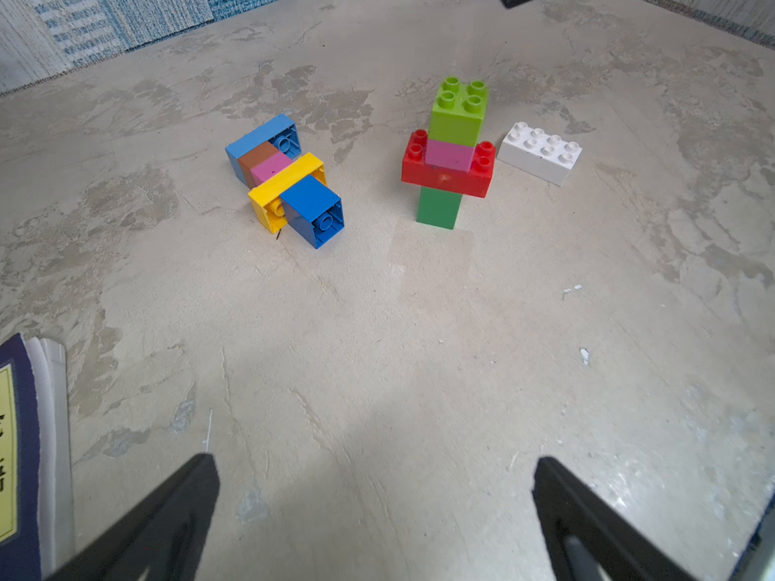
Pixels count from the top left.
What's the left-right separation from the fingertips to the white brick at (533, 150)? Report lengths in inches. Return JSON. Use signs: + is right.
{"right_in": 5.4}

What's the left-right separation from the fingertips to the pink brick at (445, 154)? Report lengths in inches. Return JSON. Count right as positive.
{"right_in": 1.7}

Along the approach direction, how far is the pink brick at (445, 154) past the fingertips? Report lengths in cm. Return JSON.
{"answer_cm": 16.4}

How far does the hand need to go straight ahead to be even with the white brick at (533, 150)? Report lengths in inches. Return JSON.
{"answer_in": 9.9}

